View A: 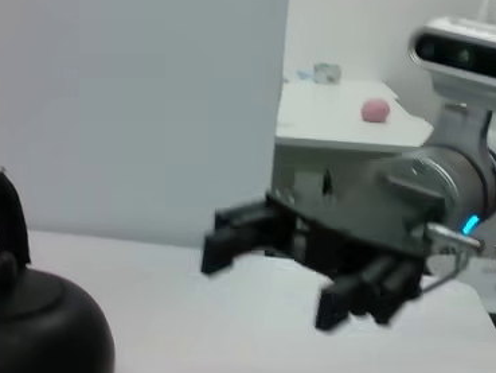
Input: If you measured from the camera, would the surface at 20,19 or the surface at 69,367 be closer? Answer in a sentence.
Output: In the depth comparison of the surface at 20,19 and the surface at 69,367, the closer one is the surface at 69,367.
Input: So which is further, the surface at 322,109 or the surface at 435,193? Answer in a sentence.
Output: Of the two, the surface at 322,109 and the surface at 435,193, the farther is the surface at 322,109.
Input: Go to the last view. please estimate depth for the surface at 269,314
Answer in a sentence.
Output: The surface at 269,314 lies at roughly 68 cm from the camera.
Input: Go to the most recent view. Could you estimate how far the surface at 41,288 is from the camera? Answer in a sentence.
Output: The z-distance from the camera to the surface at 41,288 is 44 cm.
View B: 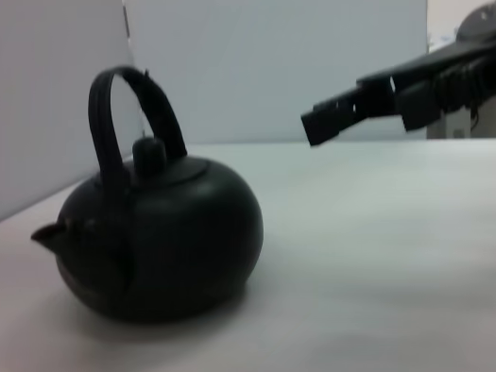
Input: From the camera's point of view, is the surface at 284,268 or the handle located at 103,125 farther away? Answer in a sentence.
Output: Of the pair the handle located at 103,125 and the surface at 284,268, the one farther out is the surface at 284,268.
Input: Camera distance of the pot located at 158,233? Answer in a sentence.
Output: Seen from the camera, the pot located at 158,233 lies at a depth of 32 cm.
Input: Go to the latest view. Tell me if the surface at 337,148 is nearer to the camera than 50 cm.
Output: No
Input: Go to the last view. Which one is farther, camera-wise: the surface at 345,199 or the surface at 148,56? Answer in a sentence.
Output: In terms of distance to the camera, between the surface at 345,199 and the surface at 148,56 the larger belongs to the surface at 148,56.
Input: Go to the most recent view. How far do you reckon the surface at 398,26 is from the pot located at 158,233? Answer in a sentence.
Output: Taking depth into account, the surface at 398,26 and the pot located at 158,233 are 50 cm apart.
